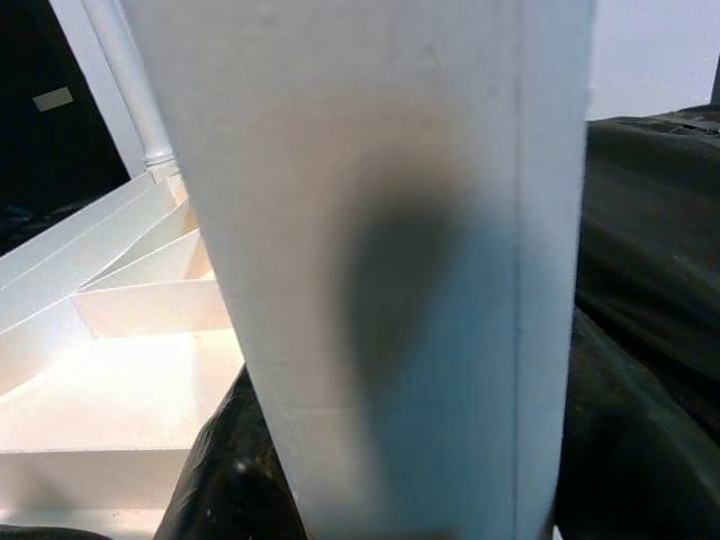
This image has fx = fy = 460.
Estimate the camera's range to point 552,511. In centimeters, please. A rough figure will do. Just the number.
6
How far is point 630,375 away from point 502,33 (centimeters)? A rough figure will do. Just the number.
4
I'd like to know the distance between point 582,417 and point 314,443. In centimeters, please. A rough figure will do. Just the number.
3
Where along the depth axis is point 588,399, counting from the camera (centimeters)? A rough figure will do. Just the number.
6
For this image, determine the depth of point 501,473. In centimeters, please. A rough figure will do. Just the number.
6
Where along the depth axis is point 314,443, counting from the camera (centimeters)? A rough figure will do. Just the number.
6
